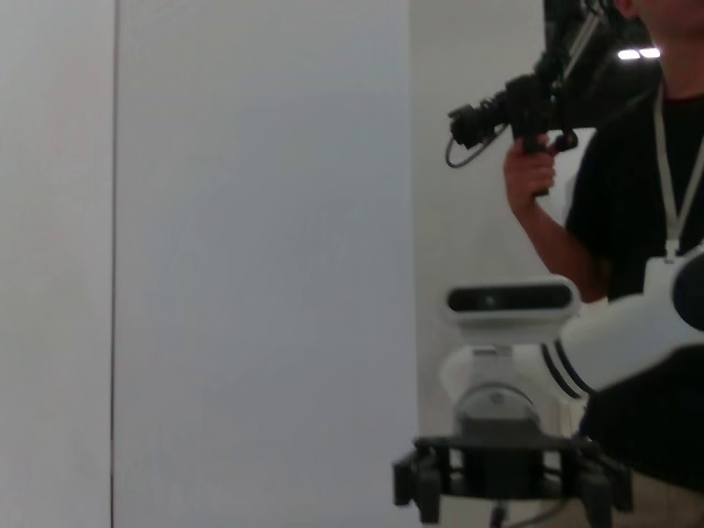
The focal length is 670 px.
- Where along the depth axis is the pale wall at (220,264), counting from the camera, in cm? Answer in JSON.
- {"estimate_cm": 87.8}
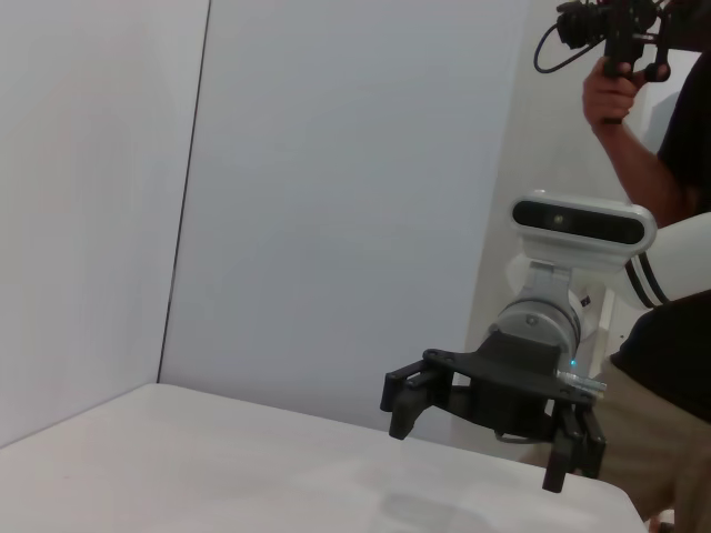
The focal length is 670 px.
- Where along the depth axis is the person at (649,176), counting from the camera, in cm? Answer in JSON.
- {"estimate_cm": 95.2}
